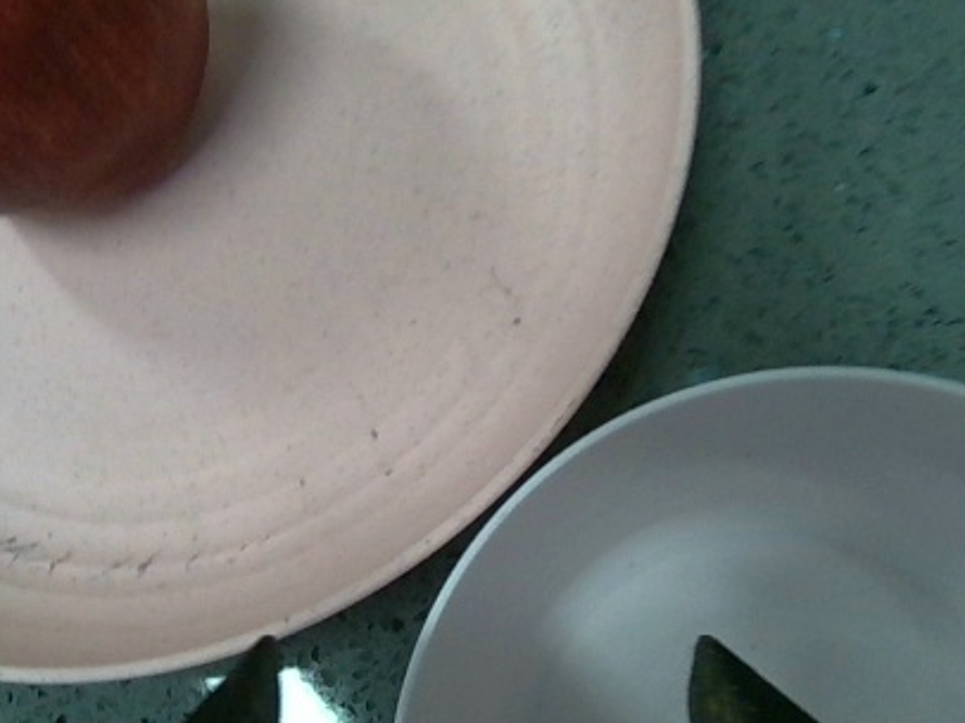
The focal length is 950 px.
1. Would a 0.1m advance of the TCP along its approach vector fall short of the plate at 909,545? Yes or no?
no
2. How far left or right should I steer the arm to line up with the plate at 909,545? Use a full sentence.
The lateral shift required before the jaws line up with the plate at 909,545 is 0.077m to the right.
